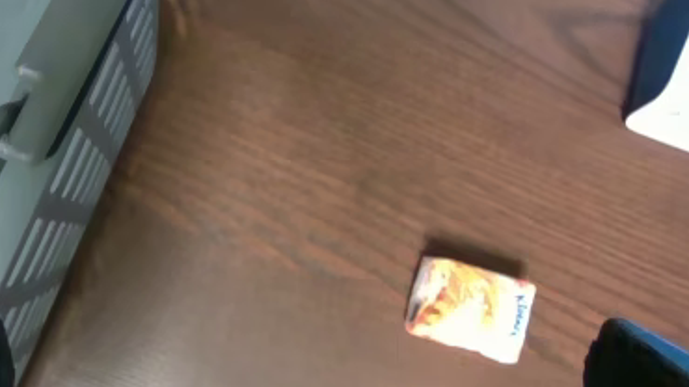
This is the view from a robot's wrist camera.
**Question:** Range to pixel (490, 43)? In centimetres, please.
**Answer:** around 47.1 cm

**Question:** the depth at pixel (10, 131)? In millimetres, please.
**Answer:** around 173 mm

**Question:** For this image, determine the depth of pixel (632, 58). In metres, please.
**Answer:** around 0.494 m

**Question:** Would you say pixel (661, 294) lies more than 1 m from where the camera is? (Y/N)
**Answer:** N

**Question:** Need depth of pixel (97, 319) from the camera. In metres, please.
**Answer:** around 0.393 m

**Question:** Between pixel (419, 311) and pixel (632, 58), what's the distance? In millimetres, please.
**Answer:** around 271 mm

